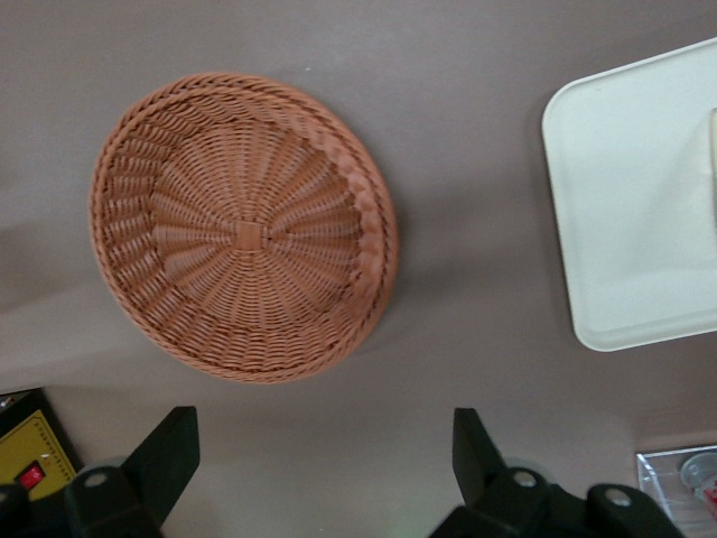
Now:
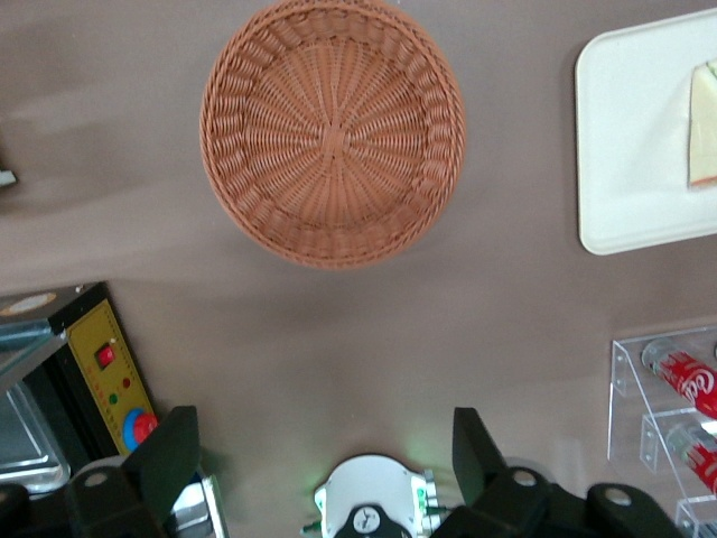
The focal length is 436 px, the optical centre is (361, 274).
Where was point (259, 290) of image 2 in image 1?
[198, 396]
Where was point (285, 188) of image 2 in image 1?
[206, 290]
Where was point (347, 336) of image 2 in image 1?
[303, 445]
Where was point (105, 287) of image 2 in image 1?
[41, 394]
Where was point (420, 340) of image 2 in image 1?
[388, 449]
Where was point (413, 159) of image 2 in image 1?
[347, 250]
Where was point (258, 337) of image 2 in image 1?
[205, 445]
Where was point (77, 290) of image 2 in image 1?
[3, 404]
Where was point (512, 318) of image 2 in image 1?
[499, 425]
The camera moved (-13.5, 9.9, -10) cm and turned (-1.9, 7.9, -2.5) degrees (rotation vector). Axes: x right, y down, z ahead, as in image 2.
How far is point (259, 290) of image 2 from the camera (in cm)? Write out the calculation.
In image 1: (198, 396)
Lens distortion: small
Without the rotation = (198, 396) rotated by (1.9, -7.9, 2.5) degrees = (122, 379)
Shift in x = 122 - 259 = -137 px
Pixels from centre = 122 - 361 = -239 px
Depth = (focal length * move right - pixels from centre * move ahead) / shift = (436 * (-13.5) - (-239) * (-10)) / (-137) = (-5886 - 2390) / (-137) = -8276 / (-137) = 60.4 cm
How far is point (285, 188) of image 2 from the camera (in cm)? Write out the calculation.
In image 1: (206, 290)
Lens distortion: small
Without the rotation = (206, 290) rotated by (1.9, -7.9, 2.5) degrees = (134, 267)
Shift in x = 134 - 285 = -151 px
Pixels from centre = 134 - 361 = -227 px
Depth = (focal length * move right - pixels from centre * move ahead) / shift = (436 * (-13.5) - (-227) * (-10)) / (-151) = (-5886 - 2270) / (-151) = -8156 / (-151) = 54.0 cm
